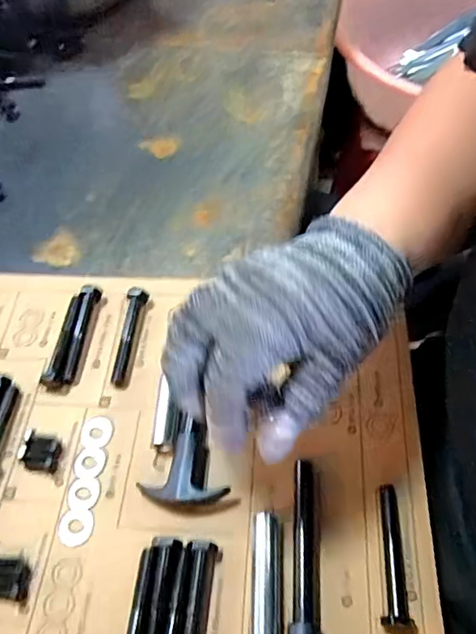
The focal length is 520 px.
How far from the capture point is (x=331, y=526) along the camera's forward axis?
30.4 cm

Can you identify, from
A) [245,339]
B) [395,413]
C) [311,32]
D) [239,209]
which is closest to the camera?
[245,339]

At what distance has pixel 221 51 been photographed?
24.31 inches

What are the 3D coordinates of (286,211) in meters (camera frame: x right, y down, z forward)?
(0.043, -0.094, 0.466)

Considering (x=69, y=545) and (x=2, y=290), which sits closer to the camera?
(x=69, y=545)

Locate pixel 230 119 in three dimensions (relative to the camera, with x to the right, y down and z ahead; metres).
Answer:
(-0.007, -0.205, 0.547)

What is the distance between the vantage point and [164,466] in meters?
0.33

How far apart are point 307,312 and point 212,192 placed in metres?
0.28

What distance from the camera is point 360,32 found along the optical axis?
0.88 metres

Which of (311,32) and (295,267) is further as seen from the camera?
(311,32)

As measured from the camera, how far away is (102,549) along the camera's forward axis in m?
0.30

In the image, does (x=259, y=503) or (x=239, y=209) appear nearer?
(x=259, y=503)

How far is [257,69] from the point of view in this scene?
1.956 ft

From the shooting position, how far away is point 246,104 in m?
0.56

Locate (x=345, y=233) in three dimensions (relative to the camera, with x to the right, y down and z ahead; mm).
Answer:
(52, -41, 254)

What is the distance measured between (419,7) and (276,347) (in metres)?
0.92

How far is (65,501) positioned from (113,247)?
218 millimetres

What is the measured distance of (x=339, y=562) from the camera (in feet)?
0.96

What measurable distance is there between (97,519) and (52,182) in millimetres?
316

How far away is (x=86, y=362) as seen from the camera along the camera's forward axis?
1.232 ft

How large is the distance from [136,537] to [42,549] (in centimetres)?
5.5

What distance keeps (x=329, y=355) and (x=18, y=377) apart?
238 millimetres

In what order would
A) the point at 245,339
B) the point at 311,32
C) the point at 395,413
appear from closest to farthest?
the point at 245,339 < the point at 395,413 < the point at 311,32
